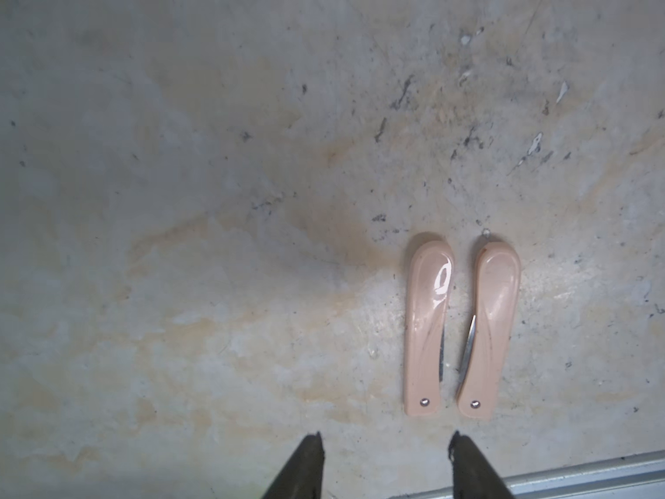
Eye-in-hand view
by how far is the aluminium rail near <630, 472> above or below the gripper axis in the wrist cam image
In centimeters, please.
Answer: down 10.7 cm
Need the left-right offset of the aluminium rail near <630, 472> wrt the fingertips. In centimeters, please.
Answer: right 16.7 cm
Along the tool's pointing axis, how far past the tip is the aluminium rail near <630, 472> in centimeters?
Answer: 5.5 cm
